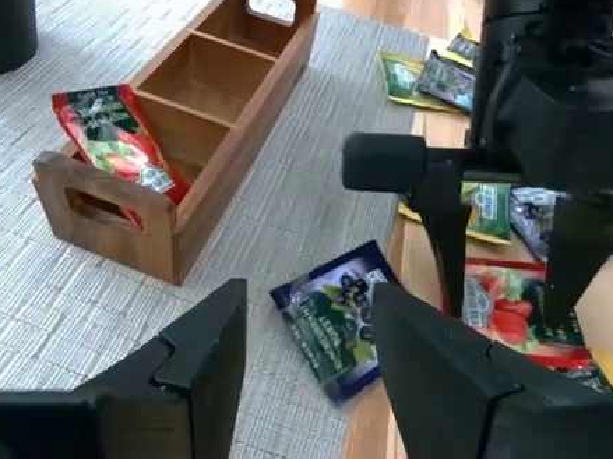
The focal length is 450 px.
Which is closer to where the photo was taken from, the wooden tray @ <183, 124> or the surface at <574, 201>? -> That's the surface at <574, 201>.
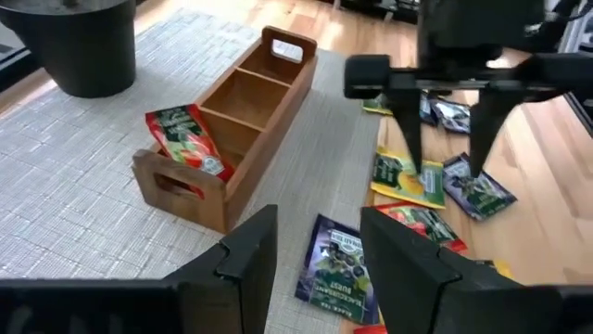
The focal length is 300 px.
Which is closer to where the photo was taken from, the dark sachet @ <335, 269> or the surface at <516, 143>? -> That's the dark sachet @ <335, 269>.
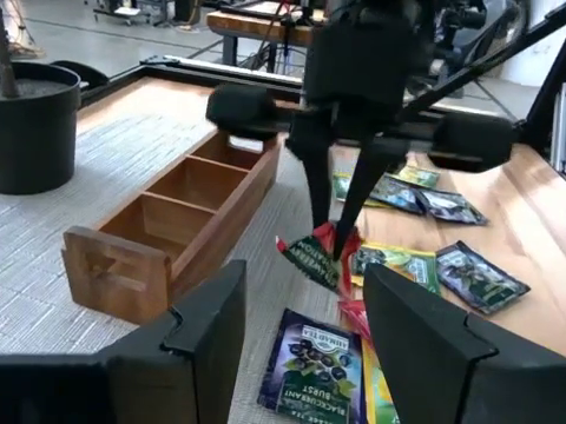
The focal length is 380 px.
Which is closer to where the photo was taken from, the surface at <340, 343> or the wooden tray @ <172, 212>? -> That's the surface at <340, 343>.
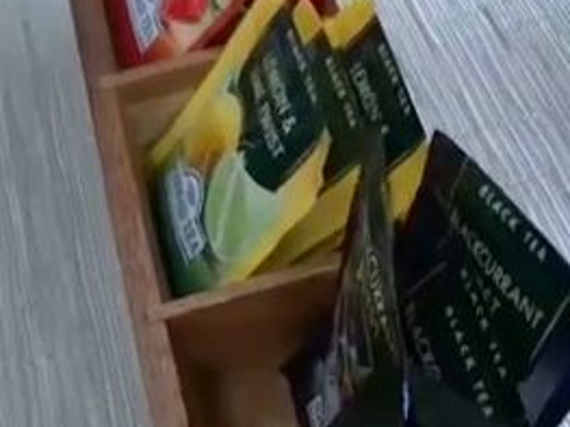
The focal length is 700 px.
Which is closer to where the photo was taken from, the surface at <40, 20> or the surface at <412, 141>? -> That's the surface at <412, 141>.
